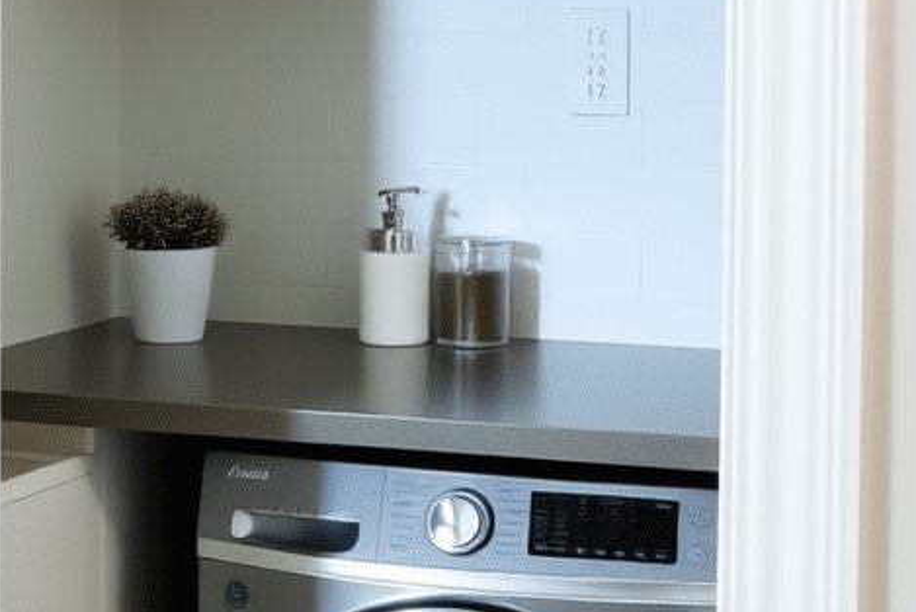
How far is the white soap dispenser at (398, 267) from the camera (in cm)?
311.5
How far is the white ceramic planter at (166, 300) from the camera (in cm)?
309.8
